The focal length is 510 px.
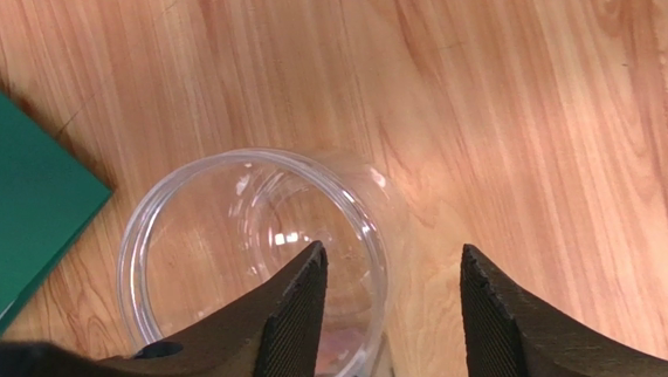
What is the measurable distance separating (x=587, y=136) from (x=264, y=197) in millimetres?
155

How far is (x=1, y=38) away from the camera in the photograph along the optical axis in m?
0.285

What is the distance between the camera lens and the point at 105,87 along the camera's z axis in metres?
0.273

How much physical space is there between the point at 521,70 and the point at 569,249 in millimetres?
86

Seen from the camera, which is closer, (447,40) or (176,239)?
(447,40)

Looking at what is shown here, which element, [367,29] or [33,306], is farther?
[33,306]

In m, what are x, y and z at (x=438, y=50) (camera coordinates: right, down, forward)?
(0.049, -0.064, 0.231)

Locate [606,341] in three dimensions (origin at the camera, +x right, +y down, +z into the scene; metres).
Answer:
(0.045, 0.025, 0.078)

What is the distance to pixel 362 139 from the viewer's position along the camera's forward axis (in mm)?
243

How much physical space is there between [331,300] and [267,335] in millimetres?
169

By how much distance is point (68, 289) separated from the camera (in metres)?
0.287

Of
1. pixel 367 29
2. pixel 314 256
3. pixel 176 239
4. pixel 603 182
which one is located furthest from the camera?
pixel 176 239

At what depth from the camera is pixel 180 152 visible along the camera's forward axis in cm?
26.6

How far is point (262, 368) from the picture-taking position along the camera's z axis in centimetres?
8.1

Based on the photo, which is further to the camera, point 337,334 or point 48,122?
point 48,122

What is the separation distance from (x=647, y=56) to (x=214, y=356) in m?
0.222

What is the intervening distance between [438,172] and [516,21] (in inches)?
3.05

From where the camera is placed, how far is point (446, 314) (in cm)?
23.9

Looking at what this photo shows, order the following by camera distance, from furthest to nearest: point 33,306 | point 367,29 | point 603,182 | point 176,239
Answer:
point 33,306
point 176,239
point 367,29
point 603,182

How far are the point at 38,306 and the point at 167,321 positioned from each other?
0.076 meters

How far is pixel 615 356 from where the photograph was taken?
68 millimetres

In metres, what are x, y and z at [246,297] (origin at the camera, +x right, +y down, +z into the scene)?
(-0.017, 0.022, 0.105)

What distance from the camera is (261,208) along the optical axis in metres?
0.255
